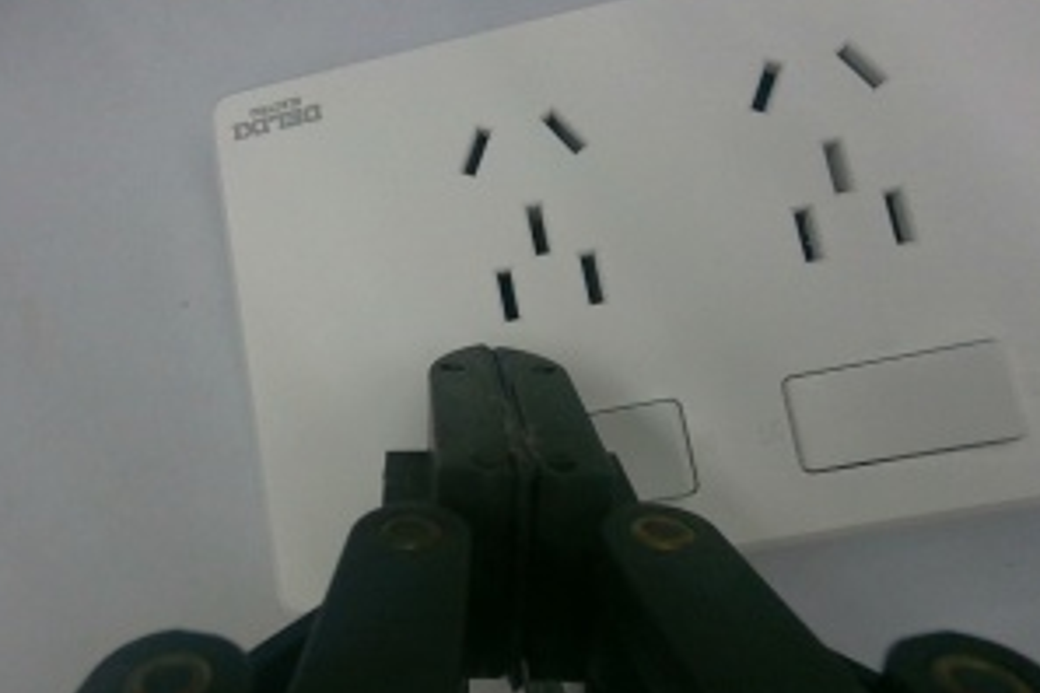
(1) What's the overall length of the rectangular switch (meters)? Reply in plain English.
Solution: From one end to the other, the rectangular switch is roughly 0.029m.
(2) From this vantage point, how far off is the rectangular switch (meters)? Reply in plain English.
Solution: Looking through the camera, the rectangular switch is about 0.105m away.
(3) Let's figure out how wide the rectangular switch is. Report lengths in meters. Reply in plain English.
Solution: The breadth of the rectangular switch is about 0.013m.
